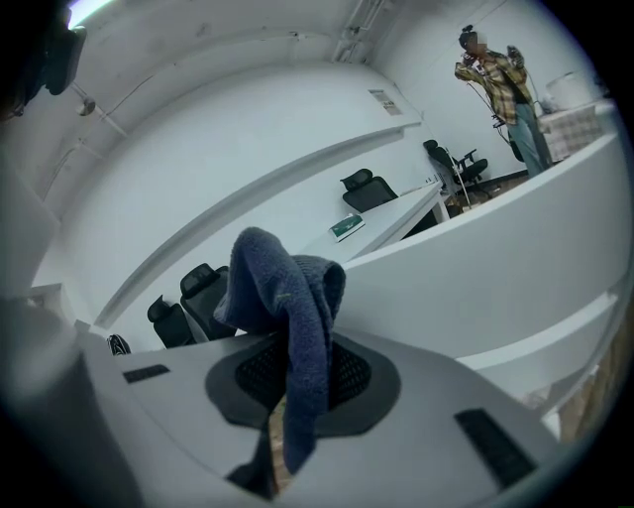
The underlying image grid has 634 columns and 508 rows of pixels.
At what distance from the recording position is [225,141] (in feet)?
3.443

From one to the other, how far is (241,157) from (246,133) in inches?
10.67

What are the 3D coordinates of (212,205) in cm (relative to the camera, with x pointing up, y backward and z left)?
(37.9, -104.2, 79.2)

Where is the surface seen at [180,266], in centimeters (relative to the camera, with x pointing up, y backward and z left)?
(-11.5, -108.5, 116.7)

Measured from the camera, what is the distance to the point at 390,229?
0.417 metres

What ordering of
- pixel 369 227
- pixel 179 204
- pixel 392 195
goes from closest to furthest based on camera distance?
1. pixel 369 227
2. pixel 179 204
3. pixel 392 195

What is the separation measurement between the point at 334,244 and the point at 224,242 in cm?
99.8

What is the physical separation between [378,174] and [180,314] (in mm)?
2465

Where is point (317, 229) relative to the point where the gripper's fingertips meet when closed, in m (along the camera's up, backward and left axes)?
(0.275, -1.284, -0.058)

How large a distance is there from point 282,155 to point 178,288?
1513 millimetres

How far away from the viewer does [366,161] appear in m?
1.533

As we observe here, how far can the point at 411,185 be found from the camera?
1.693m

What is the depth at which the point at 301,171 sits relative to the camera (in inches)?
53.33

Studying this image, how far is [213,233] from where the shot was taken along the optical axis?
116.7 centimetres

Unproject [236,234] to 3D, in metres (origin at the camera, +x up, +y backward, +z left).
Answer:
(0.163, -1.219, 0.656)

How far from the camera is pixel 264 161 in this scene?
3.736 ft

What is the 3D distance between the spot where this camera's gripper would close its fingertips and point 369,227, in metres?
0.540

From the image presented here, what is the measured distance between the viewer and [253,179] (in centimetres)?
111.8

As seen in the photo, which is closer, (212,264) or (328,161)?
(212,264)

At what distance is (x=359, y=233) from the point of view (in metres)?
0.585

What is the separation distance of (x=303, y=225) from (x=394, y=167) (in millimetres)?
1450

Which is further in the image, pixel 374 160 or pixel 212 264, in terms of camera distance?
pixel 374 160

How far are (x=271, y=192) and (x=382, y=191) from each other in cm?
103.4

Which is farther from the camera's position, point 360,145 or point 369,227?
point 360,145

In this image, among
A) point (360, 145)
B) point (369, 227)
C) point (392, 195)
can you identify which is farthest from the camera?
point (360, 145)

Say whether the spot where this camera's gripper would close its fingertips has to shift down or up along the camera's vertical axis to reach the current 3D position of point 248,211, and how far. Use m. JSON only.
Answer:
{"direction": "up", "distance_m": 0.419}

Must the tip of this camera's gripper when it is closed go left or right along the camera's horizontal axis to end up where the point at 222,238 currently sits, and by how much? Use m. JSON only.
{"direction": "left", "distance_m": 0.769}
